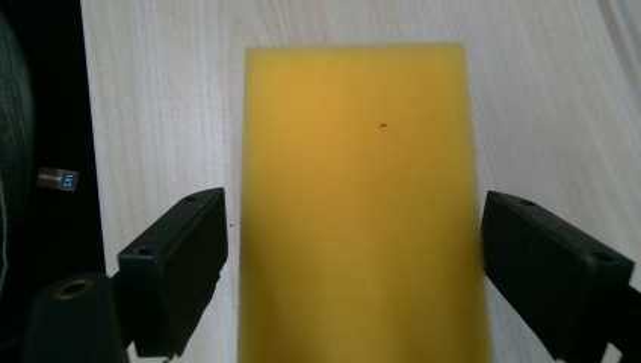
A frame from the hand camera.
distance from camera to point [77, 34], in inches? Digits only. 9.8
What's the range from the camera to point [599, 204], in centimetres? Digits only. 12.6
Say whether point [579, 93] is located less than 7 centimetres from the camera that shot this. No.
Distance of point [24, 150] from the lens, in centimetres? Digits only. 22.1
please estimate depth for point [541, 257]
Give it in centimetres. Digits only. 7.0
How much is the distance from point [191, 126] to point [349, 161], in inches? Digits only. 3.3
